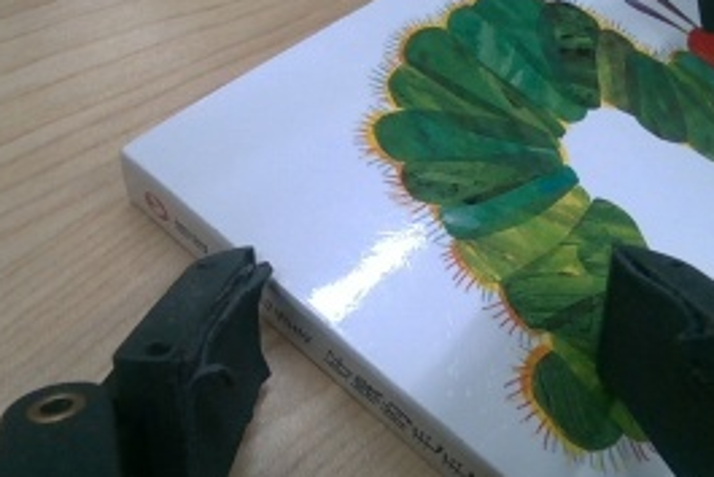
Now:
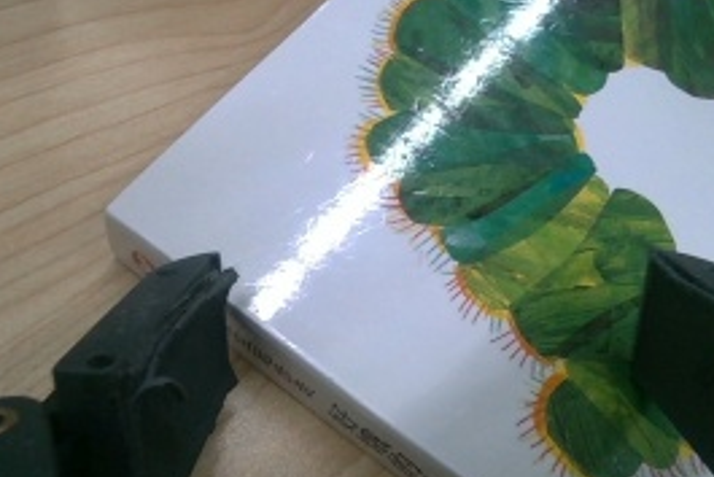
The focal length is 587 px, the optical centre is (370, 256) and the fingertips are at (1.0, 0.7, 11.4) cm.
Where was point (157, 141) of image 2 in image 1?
[148, 79]
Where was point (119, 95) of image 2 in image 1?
[111, 35]
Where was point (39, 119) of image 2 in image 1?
[31, 59]
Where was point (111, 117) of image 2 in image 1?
[103, 56]
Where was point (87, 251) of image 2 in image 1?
[80, 184]
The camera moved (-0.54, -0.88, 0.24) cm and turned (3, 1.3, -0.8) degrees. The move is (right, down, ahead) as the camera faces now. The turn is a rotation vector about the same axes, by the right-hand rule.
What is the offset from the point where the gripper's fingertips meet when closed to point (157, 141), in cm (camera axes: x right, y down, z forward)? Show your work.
In image 1: (148, 79)
Lens distortion: small
Corrected for the turn = (148, 79) rotated by (-3, -1.3, 0.8) degrees = (138, 108)
Parallax in y = 108 - 141 = -33 px
Pixels from centre = 108 - 256 = -148 px
Depth = (focal length * move down - pixels from centre * move ahead) / parallax = (587 * (-0.88) - (-148) * 0.24) / (-33) = (-516.56 - (-35.52)) / (-33) = -481.04 / (-33) = 14.6 cm
Right of the camera = (x - centre x) * depth / focal length = (157 - 370) * 14.6 / 587 = -5.3 cm
Down from the camera = (y - centre y) * depth / focal length = (141 - 256) * 14.6 / 587 = -2.9 cm
Offset = (right, down, depth) - fingertips = (-5.3, -2.9, 14.6) - (1.0, 0.7, 11.4) = (-6.3, -3.6, 3.2) cm
If I closed now, would that point be between the fingertips? no
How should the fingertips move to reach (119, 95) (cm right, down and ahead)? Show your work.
In image 1: (111, 35)
Lens distortion: small
Corrected for the turn = (111, 35) rotated by (-3, -1.3, 0.8) degrees = (103, 64)
Parallax in y = 64 - 95 = -31 px
Pixels from centre = 64 - 256 = -192 px
Depth = (focal length * move down - pixels from centre * move ahead) / parallax = (587 * (-0.88) - (-192) * 0.24) / (-31) = (-516.56 - (-46.08)) / (-31) = -470.48 / (-31) = 15.2 cm
Right of the camera = (x - centre x) * depth / focal length = (119 - 370) * 15.2 / 587 = -6.5 cm
Down from the camera = (y - centre y) * depth / focal length = (95 - 256) * 15.2 / 587 = -4.2 cm
Offset = (right, down, depth) - fingertips = (-6.5, -4.2, 15.2) - (1.0, 0.7, 11.4) = (-7.5, -4.9, 3.8) cm
If I closed now, would that point be between the fingertips? no
